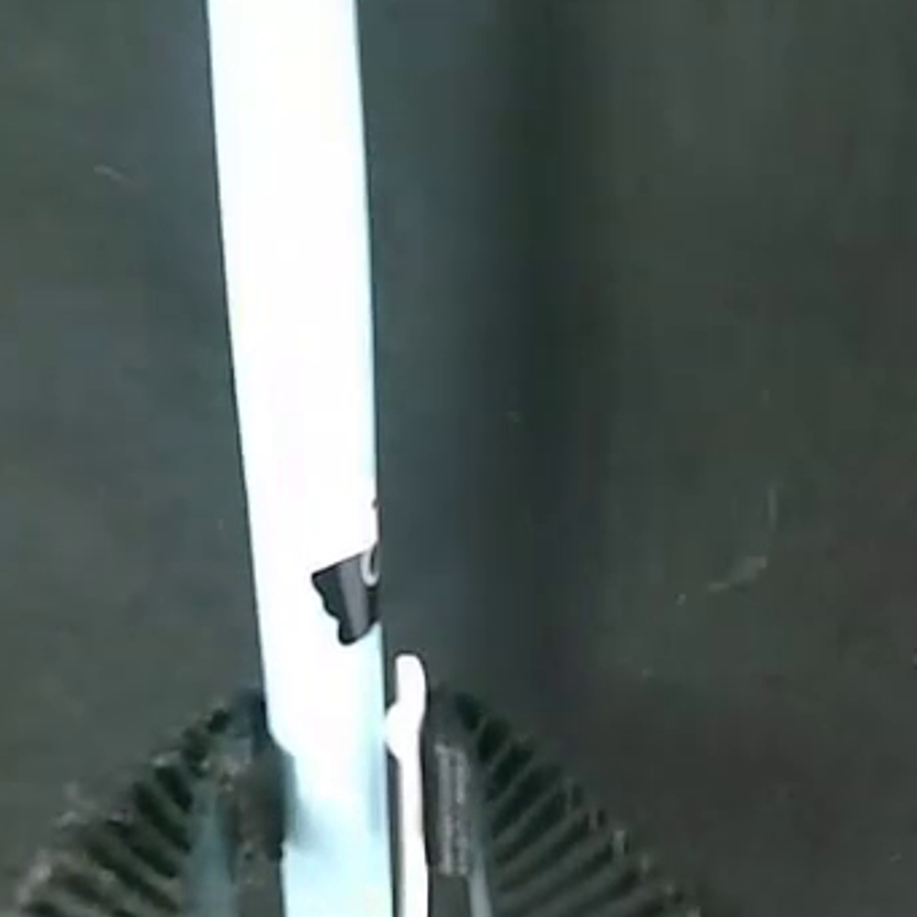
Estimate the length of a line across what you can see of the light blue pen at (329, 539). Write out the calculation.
Physical span ≈ 1.2 cm
Edge pixels: (253, 547), (378, 535)
Apparent span = √((378 − 253)² + (547 − 535)²) = 126 px
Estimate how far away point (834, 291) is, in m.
0.148
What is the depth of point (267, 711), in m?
0.127
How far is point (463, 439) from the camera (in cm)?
14.9
